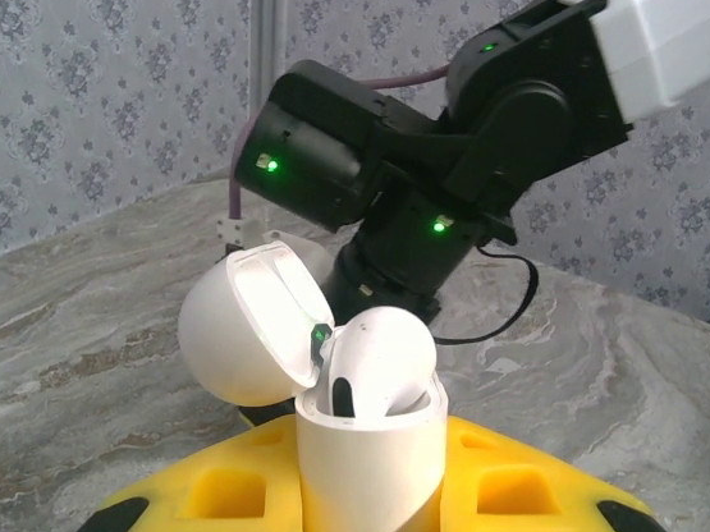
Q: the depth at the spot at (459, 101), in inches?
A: Approximately 8.2 inches.
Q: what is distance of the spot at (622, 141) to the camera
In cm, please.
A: It's roughly 21.1 centimetres from the lens.
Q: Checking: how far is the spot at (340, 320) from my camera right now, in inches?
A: Its depth is about 11.1 inches.
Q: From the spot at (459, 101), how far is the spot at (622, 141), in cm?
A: I'd say 7.2 centimetres.
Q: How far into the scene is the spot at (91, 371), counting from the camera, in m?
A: It's roughly 0.412 metres from the lens.
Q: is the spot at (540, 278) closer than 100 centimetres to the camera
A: Yes.
